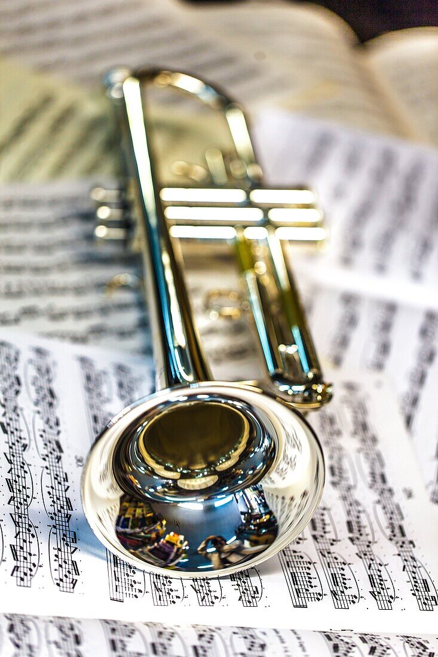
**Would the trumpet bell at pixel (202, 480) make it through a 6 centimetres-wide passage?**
no

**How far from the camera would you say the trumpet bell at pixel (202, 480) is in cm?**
54.2

